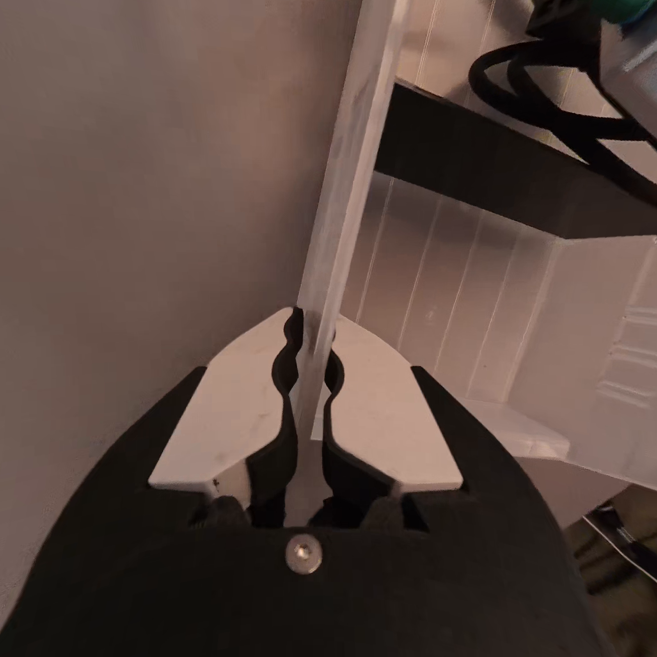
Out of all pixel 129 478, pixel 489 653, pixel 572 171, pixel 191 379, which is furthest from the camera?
pixel 572 171

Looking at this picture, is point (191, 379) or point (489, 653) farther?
point (191, 379)

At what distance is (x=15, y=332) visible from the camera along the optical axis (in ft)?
0.534

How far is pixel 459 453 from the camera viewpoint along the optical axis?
0.070 metres

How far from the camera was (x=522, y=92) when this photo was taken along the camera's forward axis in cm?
15.3

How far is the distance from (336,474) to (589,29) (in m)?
0.199

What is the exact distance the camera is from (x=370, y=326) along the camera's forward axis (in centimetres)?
20.8

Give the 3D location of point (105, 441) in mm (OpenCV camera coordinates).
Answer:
(-140, 71, 188)

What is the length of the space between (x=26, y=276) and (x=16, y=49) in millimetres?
104

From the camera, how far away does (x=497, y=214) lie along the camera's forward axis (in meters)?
0.213

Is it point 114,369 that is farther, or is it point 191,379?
point 114,369

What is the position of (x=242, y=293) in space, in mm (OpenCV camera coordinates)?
(-54, -21, 192)

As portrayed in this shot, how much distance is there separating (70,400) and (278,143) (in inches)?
7.60

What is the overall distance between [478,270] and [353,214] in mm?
152

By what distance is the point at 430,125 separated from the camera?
5.36 inches

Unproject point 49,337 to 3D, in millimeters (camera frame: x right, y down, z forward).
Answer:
(-157, 5, 168)

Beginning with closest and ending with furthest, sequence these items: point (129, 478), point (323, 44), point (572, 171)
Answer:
point (129, 478) → point (572, 171) → point (323, 44)

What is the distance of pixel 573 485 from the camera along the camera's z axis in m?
0.319

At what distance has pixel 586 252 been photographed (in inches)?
8.63

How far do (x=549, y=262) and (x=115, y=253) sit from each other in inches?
11.17

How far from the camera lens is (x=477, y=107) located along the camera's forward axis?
19.7 centimetres

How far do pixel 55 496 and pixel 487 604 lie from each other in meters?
0.250

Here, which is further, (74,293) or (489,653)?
(74,293)
